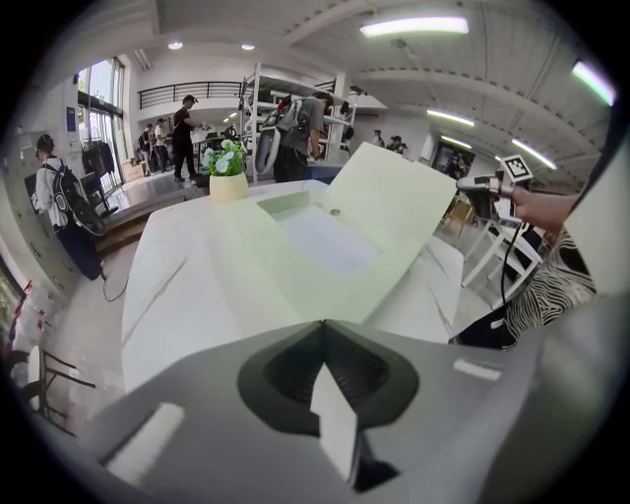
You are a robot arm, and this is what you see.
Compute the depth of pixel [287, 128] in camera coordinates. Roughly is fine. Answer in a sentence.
It's 109cm away.
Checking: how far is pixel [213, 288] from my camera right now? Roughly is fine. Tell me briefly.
Looks like 18cm.
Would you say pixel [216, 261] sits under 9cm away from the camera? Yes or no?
no
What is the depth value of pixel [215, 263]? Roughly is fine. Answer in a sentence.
The depth is 22cm.
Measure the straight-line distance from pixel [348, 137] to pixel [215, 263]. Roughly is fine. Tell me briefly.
Approximately 354cm.
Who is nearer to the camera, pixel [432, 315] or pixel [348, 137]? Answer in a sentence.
Pixel [432, 315] is nearer the lens.
